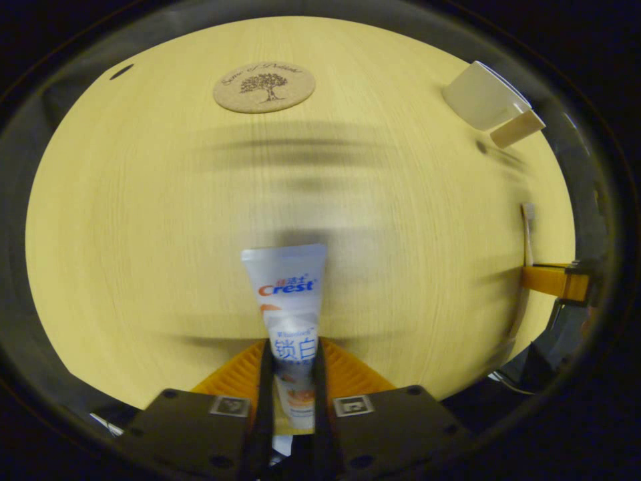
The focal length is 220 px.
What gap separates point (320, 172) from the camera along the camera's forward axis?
5.68 inches

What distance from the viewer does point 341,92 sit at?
0.154 meters

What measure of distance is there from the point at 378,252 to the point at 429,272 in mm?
50

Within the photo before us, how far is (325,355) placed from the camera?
0.113 meters

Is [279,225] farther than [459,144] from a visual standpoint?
No

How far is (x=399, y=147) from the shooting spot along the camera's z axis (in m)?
0.155

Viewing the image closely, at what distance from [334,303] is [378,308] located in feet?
0.112

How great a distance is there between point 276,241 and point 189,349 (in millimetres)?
119

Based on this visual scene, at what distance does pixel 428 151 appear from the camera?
0.160m

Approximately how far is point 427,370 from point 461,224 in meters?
0.157

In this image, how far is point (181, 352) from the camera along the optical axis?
0.119 meters

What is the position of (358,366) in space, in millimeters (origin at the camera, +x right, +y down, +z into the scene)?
(24, 80, 99)

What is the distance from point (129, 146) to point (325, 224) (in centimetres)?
20.6

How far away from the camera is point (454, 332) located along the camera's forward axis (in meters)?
0.153

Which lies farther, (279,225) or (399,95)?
(399,95)

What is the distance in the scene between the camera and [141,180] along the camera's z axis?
0.123 meters

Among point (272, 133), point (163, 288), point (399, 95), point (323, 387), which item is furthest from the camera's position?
point (399, 95)

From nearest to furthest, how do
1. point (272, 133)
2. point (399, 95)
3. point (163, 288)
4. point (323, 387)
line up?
point (323, 387), point (163, 288), point (272, 133), point (399, 95)

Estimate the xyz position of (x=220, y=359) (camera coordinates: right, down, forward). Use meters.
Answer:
(-0.073, 0.103, 0.124)

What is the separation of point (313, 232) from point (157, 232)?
4.57 inches

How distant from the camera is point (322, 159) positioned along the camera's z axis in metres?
0.145

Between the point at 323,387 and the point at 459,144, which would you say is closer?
the point at 323,387

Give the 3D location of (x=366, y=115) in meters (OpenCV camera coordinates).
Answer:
(0.044, -0.123, 0.154)
